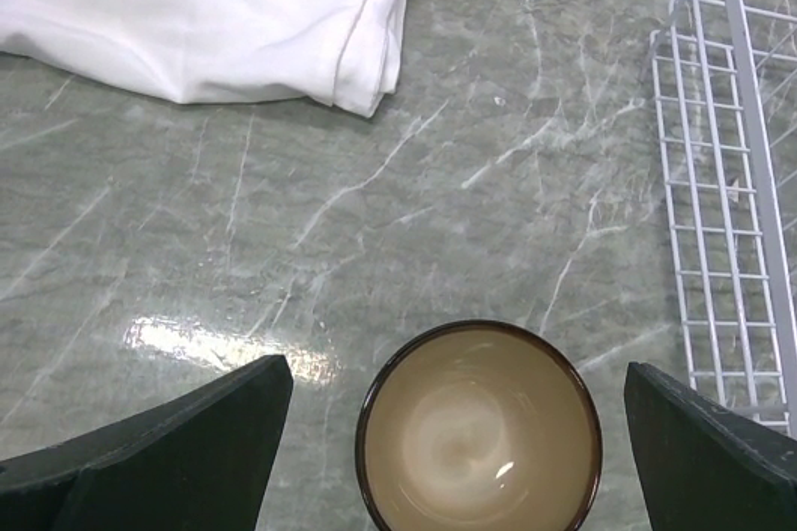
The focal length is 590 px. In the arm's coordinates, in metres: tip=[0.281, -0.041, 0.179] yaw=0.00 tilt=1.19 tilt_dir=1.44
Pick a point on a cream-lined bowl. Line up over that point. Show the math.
Cream-lined bowl: pixel (478, 438)
Spot straight below the gripper: (382, 416)
Error right in the image ≈ 0.059 m
Error up in the image ≈ -0.005 m
Image right, in the arm's axes = (cos(yaw), sin(yaw)) = (cos(0.00), sin(0.00)) = (1.000, 0.000)
Image up, in the arm's axes = (-sin(yaw), cos(yaw)) = (0.000, 1.000)
Move = error right * image right + error up * image up = 0.059 * (1.000, 0.000) + (-0.005) * (0.000, 1.000) = (0.059, -0.005) m
Target = tip + move = (0.281, -0.041) + (0.059, -0.005) = (0.340, -0.046) m
Distance to move = sqrt(0.059^2 + (-0.005)^2) = 0.059 m
Lined up already (within 0.02 m)? 0.059 >= 0.02, so no
